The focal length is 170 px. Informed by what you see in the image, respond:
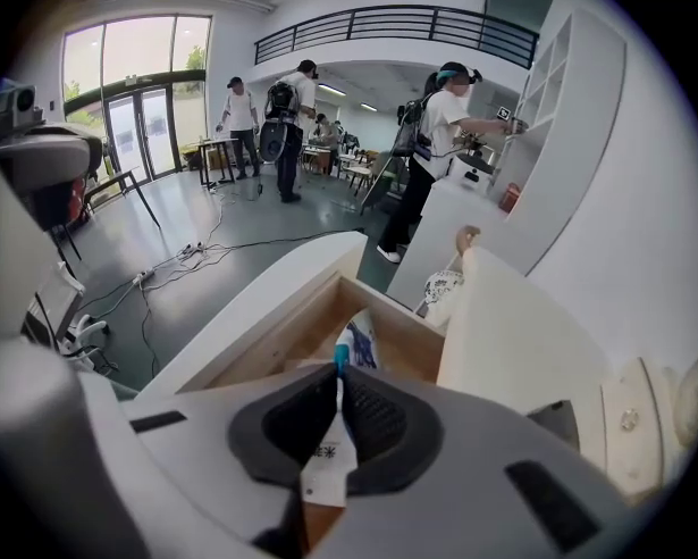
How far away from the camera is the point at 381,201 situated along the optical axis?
216.6 cm

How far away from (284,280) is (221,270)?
1.24m

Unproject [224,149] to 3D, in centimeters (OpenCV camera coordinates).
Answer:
(-199.2, -212.1, 199.1)

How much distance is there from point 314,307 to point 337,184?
3177mm

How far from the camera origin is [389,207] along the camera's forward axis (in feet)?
7.05

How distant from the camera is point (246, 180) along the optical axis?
2.49m

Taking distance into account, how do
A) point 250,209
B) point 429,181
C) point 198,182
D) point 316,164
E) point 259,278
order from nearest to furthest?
1. point 259,278
2. point 429,181
3. point 250,209
4. point 198,182
5. point 316,164

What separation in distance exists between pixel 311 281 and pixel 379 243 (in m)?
1.42

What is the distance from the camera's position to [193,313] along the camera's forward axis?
81.0 cm

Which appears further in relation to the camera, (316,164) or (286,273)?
(316,164)

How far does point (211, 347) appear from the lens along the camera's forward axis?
0.11m

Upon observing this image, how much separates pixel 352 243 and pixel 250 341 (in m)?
0.18

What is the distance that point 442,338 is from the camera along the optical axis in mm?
181

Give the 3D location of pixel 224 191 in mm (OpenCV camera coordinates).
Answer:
(-1854, -1332, 2054)

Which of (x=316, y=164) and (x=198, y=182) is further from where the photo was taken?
(x=316, y=164)

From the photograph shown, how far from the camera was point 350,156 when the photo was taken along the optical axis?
284.6 centimetres

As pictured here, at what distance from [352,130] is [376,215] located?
8.396ft

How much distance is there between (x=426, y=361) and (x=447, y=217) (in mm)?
714

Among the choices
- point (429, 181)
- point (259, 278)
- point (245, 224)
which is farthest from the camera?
point (245, 224)

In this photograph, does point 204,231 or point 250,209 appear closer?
point 204,231

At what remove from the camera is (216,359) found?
0.11 m

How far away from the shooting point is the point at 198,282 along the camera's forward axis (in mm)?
960

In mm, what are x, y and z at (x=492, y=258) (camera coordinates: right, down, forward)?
(227, -34, 227)
